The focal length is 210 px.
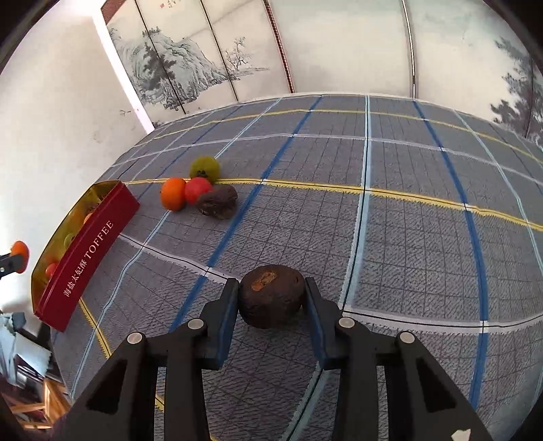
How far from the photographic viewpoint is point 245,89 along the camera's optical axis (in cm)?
93.1

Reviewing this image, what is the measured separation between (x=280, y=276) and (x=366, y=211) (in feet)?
0.310

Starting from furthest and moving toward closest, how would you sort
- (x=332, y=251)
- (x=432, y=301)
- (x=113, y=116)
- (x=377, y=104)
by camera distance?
(x=113, y=116), (x=377, y=104), (x=332, y=251), (x=432, y=301)

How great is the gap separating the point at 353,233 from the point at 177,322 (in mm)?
144

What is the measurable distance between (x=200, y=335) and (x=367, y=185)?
0.174 m

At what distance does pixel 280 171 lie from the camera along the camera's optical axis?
21.6 centimetres

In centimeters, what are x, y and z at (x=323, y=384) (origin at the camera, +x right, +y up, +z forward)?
(2.8, -8.2, 8.6)

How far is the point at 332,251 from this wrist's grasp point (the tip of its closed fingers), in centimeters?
4.8

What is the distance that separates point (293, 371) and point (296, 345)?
0.016 m

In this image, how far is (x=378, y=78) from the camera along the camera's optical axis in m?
0.526

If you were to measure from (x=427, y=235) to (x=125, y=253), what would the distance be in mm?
298

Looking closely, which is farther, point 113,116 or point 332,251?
point 113,116

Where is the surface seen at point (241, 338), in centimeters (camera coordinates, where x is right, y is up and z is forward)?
(-1.8, -6.6, 11.5)

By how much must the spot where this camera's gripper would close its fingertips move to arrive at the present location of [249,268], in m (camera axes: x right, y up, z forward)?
(-0.016, 0.009, 0.018)

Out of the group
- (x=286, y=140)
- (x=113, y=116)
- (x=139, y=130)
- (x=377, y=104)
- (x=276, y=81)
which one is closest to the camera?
(x=286, y=140)

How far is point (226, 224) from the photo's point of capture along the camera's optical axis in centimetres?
18.4

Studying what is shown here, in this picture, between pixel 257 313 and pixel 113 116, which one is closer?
pixel 257 313

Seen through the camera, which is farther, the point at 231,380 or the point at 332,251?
the point at 332,251

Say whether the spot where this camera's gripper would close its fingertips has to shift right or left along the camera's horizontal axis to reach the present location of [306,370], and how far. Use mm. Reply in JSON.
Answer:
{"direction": "right", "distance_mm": 19}

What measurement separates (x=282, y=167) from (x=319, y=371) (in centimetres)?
19.6

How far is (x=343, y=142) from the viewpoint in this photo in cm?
22.8

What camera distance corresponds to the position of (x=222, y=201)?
0.171 metres

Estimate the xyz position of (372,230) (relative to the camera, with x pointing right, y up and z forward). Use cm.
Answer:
(7.6, 0.0, 14.1)

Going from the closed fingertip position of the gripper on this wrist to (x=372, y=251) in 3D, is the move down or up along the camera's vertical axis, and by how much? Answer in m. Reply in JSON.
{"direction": "up", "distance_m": 0.022}

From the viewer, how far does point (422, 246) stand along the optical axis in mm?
120

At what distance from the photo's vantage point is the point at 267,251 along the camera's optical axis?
15.3 cm

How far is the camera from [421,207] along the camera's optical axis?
140 millimetres
